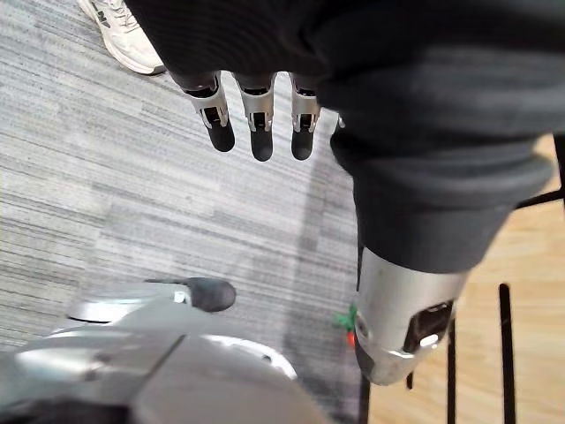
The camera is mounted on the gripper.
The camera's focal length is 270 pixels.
Question: depth of point 328,81
Answer in centimetres.
Answer: 6.3cm.

Question: How much distance separates the camera from point 301,358, in centimetres?
Answer: 62.4cm.

Question: Need depth of point 310,361 from the camera. Answer in centimetres.
Answer: 62.9cm.

Question: closer to camera: point 393,336 or point 264,202?
Answer: Point 393,336.

Question: Looking at this photo, what's the depth of point 530,127, in centimetres?
Answer: 4.9cm.

Question: Estimate the camera's range to point 113,405. Answer in centimetres.
Answer: 12.3cm.

